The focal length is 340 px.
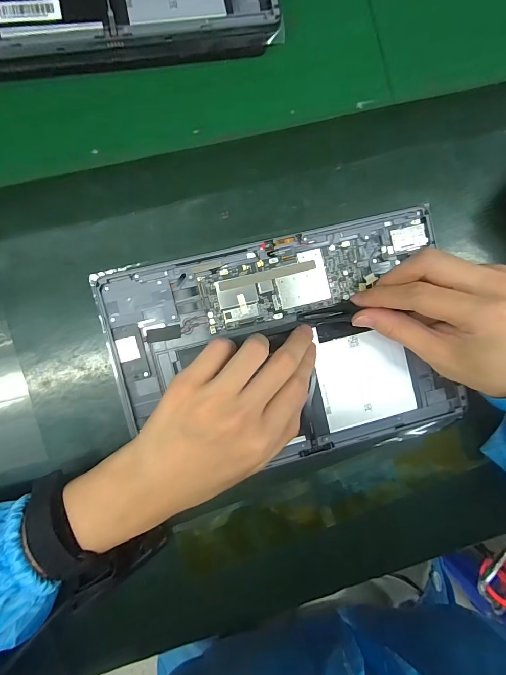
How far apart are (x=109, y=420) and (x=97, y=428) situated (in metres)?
0.011

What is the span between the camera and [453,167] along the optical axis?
298mm

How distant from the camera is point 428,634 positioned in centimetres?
26.9

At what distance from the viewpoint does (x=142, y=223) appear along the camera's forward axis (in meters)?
0.272

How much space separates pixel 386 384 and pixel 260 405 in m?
0.121

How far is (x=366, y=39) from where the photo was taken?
30.2 cm

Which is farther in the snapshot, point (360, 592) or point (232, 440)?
point (360, 592)

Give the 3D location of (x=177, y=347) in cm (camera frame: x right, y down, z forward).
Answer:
(-5.6, 0.7, 25.2)

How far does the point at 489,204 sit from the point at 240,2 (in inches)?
10.26

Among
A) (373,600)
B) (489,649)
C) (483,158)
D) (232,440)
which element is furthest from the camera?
(373,600)

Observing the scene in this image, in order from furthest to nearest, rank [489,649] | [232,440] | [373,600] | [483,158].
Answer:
[373,600] → [483,158] → [489,649] → [232,440]

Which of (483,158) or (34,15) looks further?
(483,158)

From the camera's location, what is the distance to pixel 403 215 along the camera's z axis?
26.4 centimetres

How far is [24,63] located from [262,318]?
0.261 meters

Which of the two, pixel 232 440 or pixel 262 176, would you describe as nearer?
pixel 232 440

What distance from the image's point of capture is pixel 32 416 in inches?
10.48

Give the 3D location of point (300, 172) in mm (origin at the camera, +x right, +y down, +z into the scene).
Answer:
(39, -134, 278)

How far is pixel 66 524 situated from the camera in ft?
0.697

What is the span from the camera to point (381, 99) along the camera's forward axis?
0.301m

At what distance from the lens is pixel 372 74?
30.1 centimetres

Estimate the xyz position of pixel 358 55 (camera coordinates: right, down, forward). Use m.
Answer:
(0.094, -0.250, 0.304)

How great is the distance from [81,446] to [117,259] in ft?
0.491

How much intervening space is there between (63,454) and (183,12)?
0.352 metres
